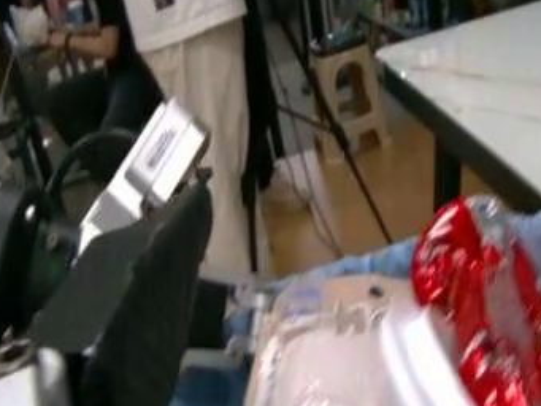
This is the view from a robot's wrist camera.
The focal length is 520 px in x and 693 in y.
**Question:** Next, the distance between the surface at column 145, row 165 and the surface at column 532, row 233. (Unit: centimetres) Reply in plain English.
**Answer:** Somewhere around 18.1 centimetres.

**Question:** The surface at column 145, row 165 closer than the surface at column 532, row 233? Answer yes or no.
**Answer:** no

**Question:** Find the real distance, not the image one, between the surface at column 300, row 195 and the surface at column 502, row 319. (Unit: centimetres) Reply in plain English.
**Answer:** Approximately 244.7 centimetres.

**Question:** The surface at column 502, row 319 — depth, in centimetres? Reply in plain English.
**Answer:** The depth is 17.1 centimetres.

**Question:** Compute the depth of the surface at column 210, row 92 in camera coordinates. (Unit: centimetres) Reply in plain English.
**Answer:** Around 131.0 centimetres.

**Question:** How much distance lies between the surface at column 416, row 211 and the surface at column 210, row 92, point to point, in centimetres? Reply in plain English.
**Answer:** Approximately 117.6 centimetres.

**Question:** the depth at the surface at column 300, row 195, in centimetres? Reply in plain English.
**Answer:** 261.6 centimetres from the camera.

